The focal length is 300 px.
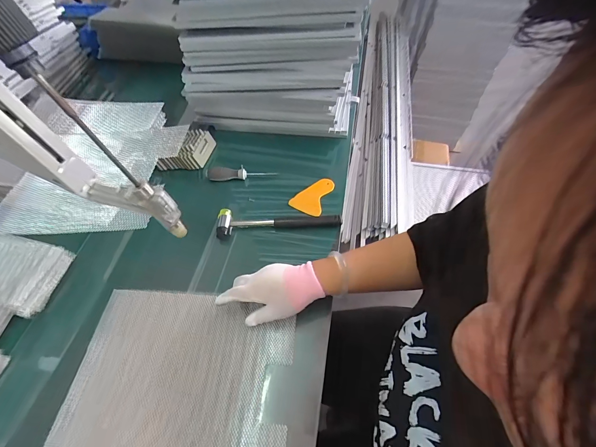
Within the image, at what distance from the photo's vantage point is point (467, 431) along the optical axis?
265 mm

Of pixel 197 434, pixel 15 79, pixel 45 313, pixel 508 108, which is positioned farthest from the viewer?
pixel 508 108

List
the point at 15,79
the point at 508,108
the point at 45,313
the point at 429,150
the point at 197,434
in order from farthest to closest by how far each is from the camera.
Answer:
the point at 508,108
the point at 429,150
the point at 15,79
the point at 45,313
the point at 197,434

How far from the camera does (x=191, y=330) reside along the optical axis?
50.5 cm

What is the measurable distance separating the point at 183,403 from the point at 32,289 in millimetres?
300

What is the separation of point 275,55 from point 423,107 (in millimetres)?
1178

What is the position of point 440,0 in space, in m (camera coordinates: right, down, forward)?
(0.524, -0.819, 1.095)

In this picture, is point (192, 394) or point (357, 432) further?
point (357, 432)

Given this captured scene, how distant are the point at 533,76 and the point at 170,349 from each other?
1626 millimetres

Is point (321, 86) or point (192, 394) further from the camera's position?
point (321, 86)

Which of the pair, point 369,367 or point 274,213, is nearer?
point 369,367

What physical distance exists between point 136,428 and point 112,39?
1042mm

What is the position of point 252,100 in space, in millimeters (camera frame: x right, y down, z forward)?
(-100, -269, 654)

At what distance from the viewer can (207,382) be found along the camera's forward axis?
470mm

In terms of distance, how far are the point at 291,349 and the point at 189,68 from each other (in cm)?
56.8

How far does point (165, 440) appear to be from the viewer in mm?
421

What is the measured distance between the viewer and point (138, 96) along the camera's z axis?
3.634ft

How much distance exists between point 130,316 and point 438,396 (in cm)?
47.1

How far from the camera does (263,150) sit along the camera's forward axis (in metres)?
0.778

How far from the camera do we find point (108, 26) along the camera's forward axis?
86.0cm

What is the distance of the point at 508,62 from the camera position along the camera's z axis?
122.1 centimetres

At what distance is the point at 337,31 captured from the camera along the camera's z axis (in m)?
0.532

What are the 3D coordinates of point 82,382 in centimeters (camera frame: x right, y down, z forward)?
(-32.8, 24.2, 45.4)
